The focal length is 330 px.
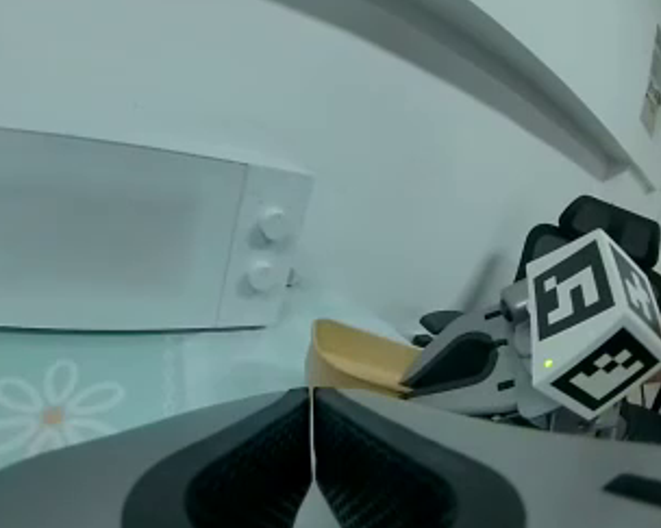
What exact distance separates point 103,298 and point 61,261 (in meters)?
0.068

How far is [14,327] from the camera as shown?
0.295m

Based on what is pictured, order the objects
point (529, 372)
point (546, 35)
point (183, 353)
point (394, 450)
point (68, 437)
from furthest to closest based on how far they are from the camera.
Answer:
1. point (546, 35)
2. point (183, 353)
3. point (68, 437)
4. point (529, 372)
5. point (394, 450)

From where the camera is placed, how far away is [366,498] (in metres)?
0.079

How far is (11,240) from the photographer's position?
256 mm

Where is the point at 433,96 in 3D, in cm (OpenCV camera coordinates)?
(30.2, -47.1, 84.9)

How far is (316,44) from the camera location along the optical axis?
25.80 inches

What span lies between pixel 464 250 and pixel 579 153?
2.725ft

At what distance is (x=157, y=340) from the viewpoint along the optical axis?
0.408 meters

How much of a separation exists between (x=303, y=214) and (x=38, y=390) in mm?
381

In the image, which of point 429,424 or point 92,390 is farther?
point 92,390

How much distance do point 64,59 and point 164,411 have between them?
669 mm

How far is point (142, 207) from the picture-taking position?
321mm

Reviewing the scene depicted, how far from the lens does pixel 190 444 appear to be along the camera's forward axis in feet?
0.226

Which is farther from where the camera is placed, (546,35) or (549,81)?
(549,81)

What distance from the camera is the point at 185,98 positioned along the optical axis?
596mm

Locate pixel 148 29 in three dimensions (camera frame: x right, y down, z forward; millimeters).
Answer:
(-358, -466, 498)

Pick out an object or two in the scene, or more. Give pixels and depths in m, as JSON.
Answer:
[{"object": "tub", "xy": [364, 357], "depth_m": 0.469}]
